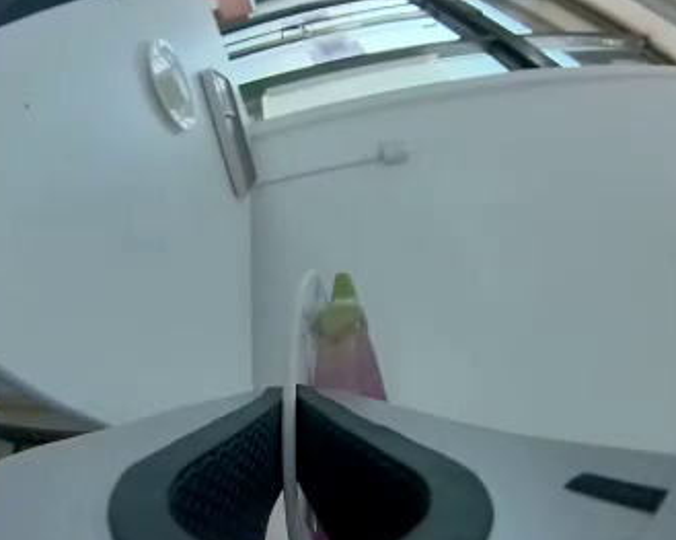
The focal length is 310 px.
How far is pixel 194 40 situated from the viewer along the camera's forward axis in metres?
0.59

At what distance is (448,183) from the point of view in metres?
0.99

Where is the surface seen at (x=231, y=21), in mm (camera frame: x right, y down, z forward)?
(-1024, -2602, 2517)

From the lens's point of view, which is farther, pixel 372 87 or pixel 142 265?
pixel 372 87

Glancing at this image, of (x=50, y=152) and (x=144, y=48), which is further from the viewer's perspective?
(x=144, y=48)

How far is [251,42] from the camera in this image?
2313 mm

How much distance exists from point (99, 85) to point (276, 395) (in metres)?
0.36

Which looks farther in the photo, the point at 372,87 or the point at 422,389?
the point at 372,87

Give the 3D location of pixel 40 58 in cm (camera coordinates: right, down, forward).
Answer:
(-23.9, -17.3, 14.8)

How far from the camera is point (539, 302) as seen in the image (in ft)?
2.58

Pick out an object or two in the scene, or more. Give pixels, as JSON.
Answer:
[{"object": "eggplant", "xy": [346, 341]}]

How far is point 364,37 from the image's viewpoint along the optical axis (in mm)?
2202

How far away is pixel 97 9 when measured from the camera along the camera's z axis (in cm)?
21.8

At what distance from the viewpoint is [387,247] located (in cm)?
88.9

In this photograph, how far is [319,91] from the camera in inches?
72.11

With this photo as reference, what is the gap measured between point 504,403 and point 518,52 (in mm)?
2395

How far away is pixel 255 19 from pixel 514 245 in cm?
335.3

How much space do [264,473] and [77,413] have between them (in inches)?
7.74
